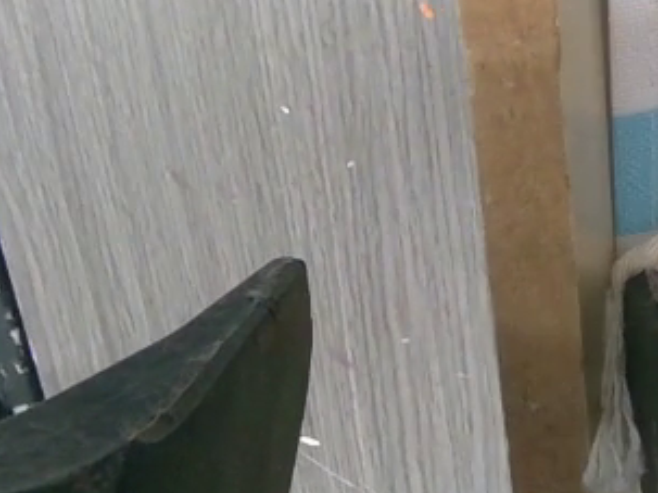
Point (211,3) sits 25.8 centimeters from the camera.
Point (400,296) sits 27.6 centimeters from the camera.
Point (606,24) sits 13.0 centimeters from the camera.
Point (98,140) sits 29.2 centimeters from the camera.
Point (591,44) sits 12.2 centimeters from the camera.
